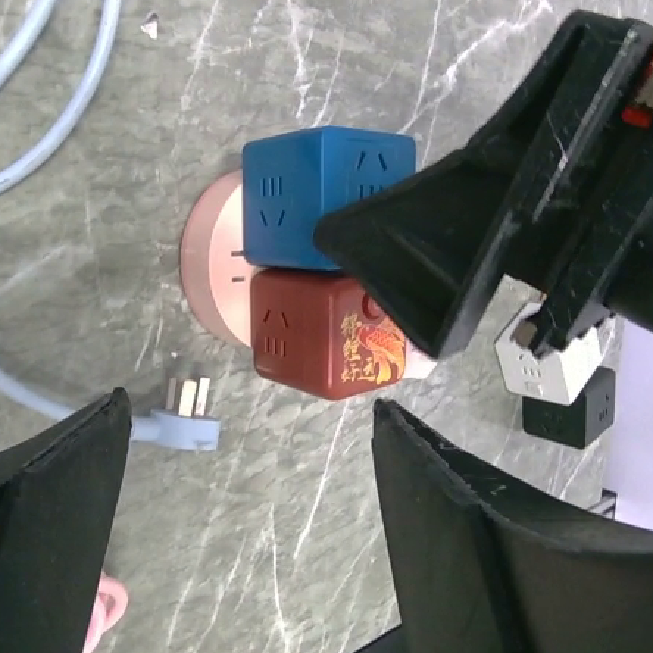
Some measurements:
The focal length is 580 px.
Operator: Along the gripper's pointing direction, would the white cube socket at <558, 377> lie beyond a 50 centimetres advance?
Robot: no
Operator: Quick one: lateral offset from the jaws to the white cube socket at <558, 377>?
Robot: right by 23.5 centimetres
